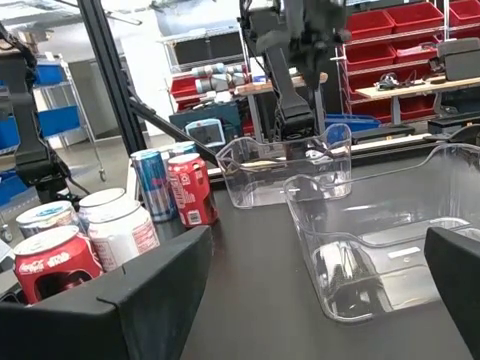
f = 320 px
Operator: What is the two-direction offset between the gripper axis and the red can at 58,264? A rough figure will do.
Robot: left 9 inches, down 5 inches
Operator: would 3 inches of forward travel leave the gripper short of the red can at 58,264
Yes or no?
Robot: yes
